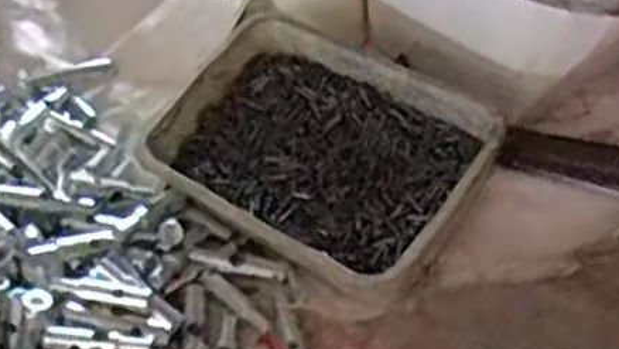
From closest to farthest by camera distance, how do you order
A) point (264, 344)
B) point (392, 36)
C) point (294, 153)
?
point (264, 344) < point (294, 153) < point (392, 36)

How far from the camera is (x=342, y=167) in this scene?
1.675 feet

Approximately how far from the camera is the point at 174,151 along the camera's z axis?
52.6 centimetres

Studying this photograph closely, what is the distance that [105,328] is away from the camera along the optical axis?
1.461 feet

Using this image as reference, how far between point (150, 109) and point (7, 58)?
0.121 meters

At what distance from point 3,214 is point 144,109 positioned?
118mm

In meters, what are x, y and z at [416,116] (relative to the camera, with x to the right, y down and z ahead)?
(0.059, -0.032, 0.514)

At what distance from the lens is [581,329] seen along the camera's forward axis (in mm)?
453

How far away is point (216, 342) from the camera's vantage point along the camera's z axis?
0.462m

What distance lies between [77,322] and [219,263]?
8.0 cm

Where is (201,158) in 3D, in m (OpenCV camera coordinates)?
(-0.061, -0.009, 0.525)

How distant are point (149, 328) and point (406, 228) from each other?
0.135m

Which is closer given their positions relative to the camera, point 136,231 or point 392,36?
point 136,231

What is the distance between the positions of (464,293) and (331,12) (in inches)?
8.00

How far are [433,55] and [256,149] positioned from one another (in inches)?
4.83

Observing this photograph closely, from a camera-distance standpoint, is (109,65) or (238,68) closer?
(238,68)

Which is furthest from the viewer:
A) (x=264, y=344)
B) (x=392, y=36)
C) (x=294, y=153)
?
(x=392, y=36)

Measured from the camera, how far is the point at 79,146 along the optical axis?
1.815 ft

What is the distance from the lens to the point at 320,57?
539mm

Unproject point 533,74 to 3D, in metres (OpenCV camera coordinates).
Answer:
(0.121, -0.054, 0.499)

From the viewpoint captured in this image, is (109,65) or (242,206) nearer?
(242,206)

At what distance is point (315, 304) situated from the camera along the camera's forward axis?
0.474m

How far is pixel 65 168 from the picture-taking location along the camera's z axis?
53.0 cm
